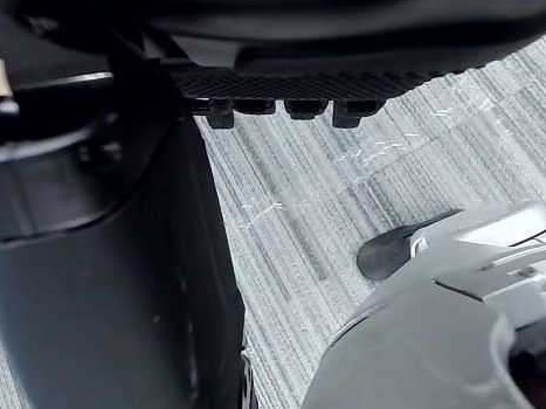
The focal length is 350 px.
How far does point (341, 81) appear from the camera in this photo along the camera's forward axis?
7.4cm

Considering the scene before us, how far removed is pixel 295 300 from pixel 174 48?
0.579 m

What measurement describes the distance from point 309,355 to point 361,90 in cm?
57.8

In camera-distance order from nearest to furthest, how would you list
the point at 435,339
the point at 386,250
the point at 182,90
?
1. the point at 182,90
2. the point at 435,339
3. the point at 386,250

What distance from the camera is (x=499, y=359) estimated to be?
78 mm

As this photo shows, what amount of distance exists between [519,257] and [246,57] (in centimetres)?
14.8

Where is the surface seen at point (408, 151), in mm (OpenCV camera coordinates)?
(219, -86, 579)

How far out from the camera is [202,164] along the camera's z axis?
0.070 m

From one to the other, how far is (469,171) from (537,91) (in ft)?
0.506

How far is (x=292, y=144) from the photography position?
2.042ft

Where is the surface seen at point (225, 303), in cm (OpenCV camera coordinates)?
(-1.0, 2.1, 7.4)

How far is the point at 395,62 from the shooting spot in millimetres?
65

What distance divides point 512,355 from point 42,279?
0.090 metres

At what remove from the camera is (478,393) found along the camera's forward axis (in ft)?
0.234

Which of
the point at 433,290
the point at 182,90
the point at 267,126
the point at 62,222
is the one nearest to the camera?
the point at 62,222

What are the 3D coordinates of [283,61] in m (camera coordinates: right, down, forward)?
(0.002, -0.025, 0.061)

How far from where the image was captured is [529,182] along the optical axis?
540 mm

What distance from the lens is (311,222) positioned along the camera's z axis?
60.5cm

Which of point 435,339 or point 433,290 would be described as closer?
point 435,339

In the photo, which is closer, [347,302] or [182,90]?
[182,90]

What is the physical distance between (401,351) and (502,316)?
0.093 feet

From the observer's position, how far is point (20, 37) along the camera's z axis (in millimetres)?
48

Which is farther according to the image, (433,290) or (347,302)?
(347,302)
